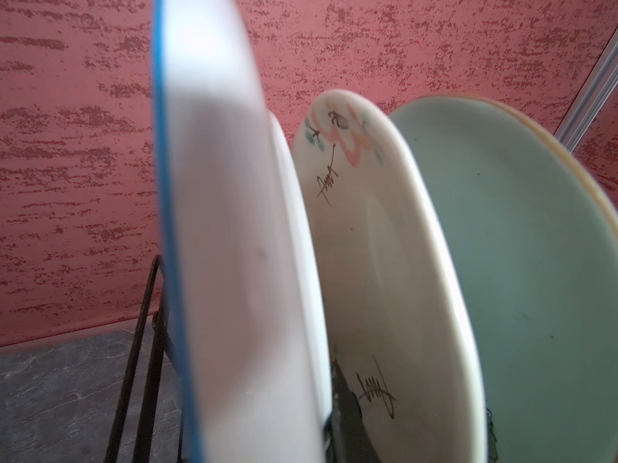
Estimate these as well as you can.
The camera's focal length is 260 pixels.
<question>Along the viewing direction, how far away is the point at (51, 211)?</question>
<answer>32.8 centimeters</answer>
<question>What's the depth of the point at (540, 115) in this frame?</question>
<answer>50.0 centimeters</answer>
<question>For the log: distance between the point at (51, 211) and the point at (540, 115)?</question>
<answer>81.2 centimeters</answer>
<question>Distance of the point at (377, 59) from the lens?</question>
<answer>33.9 centimeters</answer>
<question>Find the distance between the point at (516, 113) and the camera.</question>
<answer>9.0 centimeters</answer>
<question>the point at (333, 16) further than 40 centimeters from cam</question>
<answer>No</answer>
